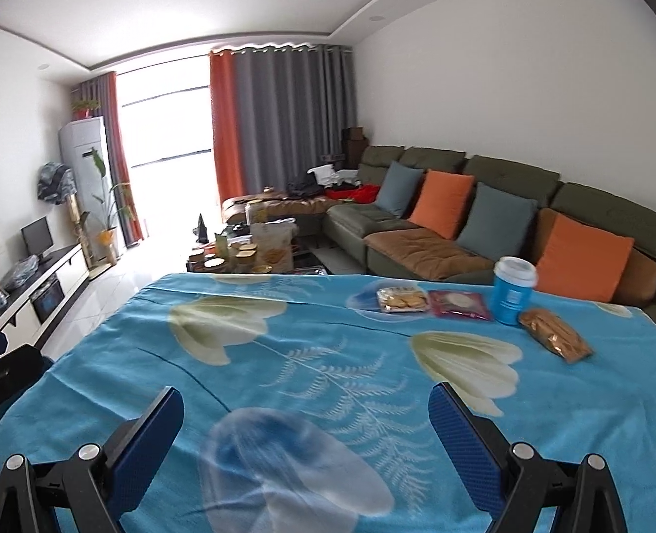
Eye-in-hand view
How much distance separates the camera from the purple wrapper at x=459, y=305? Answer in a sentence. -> It's about 0.381 meters away.
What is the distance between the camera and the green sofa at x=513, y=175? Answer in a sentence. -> I'd say 1.439 meters.
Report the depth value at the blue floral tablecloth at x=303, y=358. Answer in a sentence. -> I'd say 0.298 meters.
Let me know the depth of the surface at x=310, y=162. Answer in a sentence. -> The camera is 3.692 meters from the surface at x=310, y=162.
